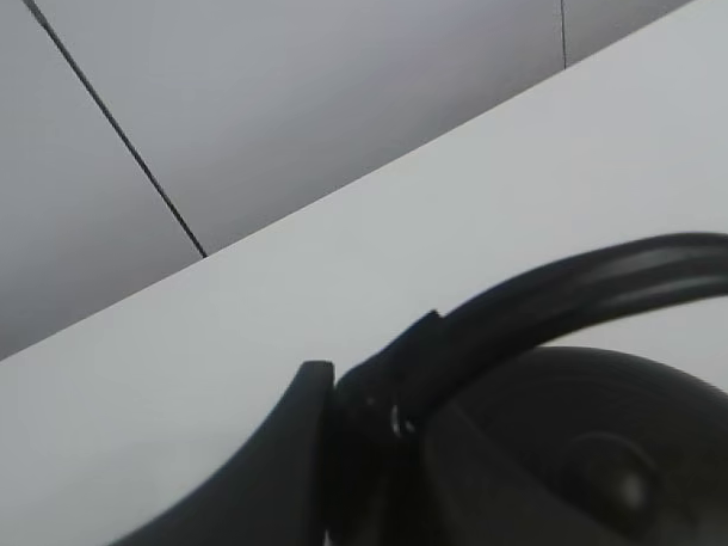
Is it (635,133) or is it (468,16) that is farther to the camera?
(468,16)

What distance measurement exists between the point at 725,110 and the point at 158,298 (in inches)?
15.41

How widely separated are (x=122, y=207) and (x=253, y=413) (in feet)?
0.748

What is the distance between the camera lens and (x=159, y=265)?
1.677ft

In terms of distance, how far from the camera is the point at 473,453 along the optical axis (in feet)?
0.270

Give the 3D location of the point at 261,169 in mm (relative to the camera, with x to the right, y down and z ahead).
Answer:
(-87, -89, 498)

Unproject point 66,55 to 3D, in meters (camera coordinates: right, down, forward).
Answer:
(-0.199, -0.146, 0.390)

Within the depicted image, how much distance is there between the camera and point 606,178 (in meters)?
0.348

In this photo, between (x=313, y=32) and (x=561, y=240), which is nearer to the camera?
(x=561, y=240)

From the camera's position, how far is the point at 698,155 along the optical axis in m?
0.333

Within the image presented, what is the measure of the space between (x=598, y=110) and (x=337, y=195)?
0.619 ft

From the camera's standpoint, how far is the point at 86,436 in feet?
1.210

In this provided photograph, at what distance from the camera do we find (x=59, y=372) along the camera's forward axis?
421mm

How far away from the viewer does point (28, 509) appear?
0.347 meters

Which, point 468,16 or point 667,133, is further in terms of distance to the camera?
point 468,16

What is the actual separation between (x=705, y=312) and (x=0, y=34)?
43.0cm

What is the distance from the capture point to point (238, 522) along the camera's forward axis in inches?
2.58
